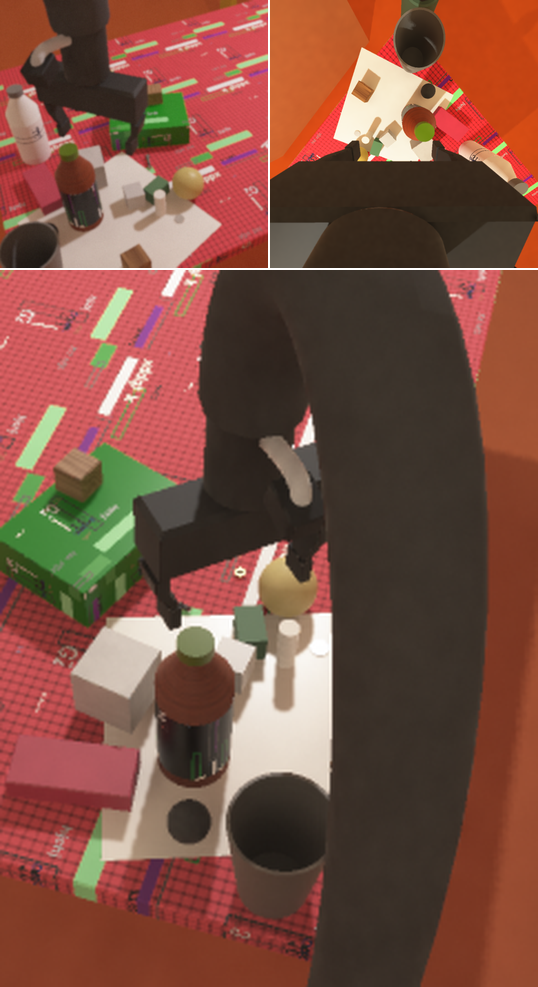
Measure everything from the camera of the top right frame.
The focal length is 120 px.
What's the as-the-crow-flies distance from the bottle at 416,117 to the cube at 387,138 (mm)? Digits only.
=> 147
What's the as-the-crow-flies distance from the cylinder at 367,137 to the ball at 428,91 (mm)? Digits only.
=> 192
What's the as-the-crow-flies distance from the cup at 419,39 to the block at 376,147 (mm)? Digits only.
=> 281
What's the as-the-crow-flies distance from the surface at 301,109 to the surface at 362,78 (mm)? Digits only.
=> 867
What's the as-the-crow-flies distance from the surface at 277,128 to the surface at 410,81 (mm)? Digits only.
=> 1013
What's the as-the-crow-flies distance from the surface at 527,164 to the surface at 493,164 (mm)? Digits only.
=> 1668
